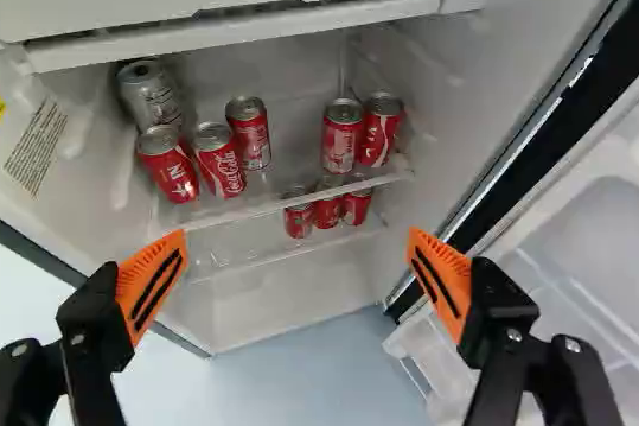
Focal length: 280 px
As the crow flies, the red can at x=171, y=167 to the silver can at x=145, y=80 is 10.8cm.
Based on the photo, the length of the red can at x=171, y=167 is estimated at 10.6cm.
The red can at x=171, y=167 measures 5.0cm across.
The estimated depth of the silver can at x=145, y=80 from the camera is 33.5cm.
